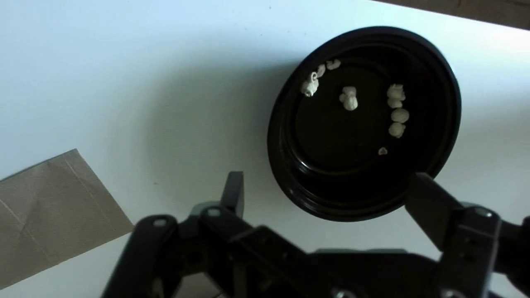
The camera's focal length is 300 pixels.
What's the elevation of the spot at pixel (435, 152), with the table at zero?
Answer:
4.8 centimetres
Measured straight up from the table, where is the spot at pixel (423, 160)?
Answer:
4.2 centimetres
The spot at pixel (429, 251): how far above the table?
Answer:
0.0 centimetres
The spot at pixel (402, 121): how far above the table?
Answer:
1.6 centimetres
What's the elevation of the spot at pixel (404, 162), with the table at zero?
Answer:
2.6 centimetres
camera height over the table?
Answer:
29.1 centimetres
